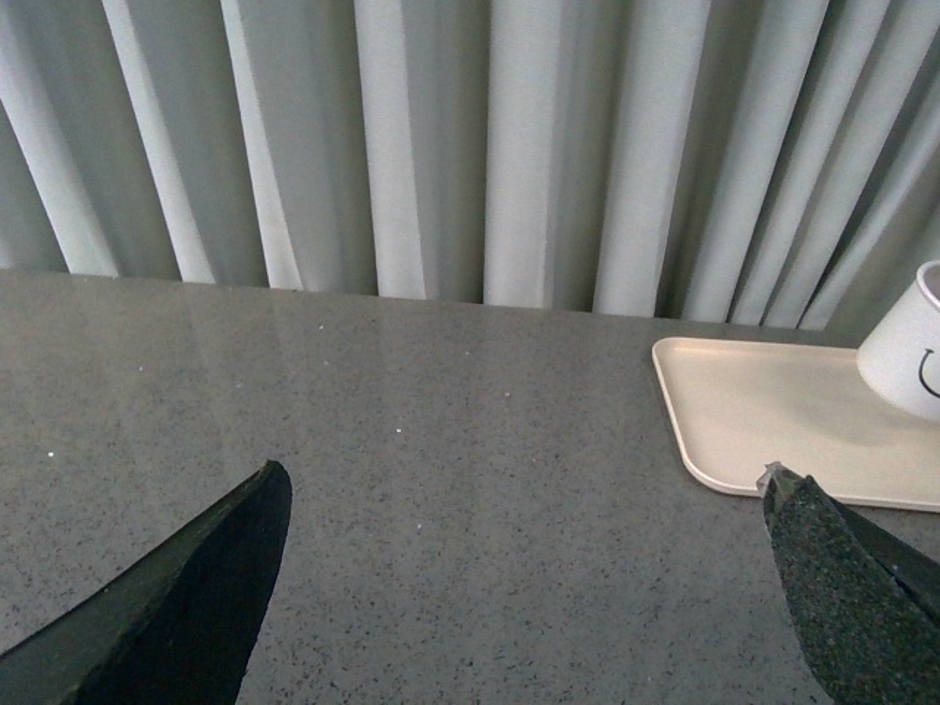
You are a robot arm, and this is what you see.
Question: Measure how far the mug is from the gripper's fingertips. [centimeters] Just the number.
Answer: 40.9

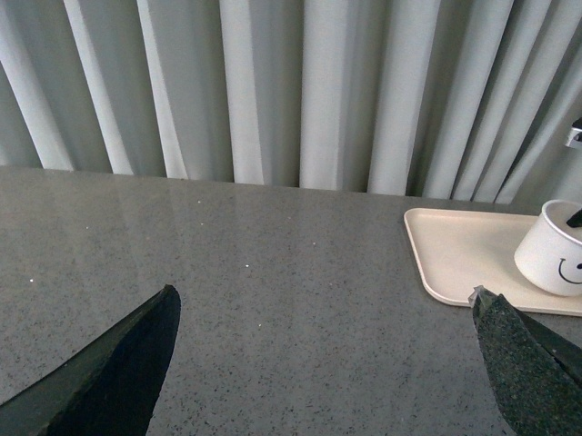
Question: Measure how far the mug is from the gripper's fingertips. [centimeters] Just the number.
Answer: 42.0

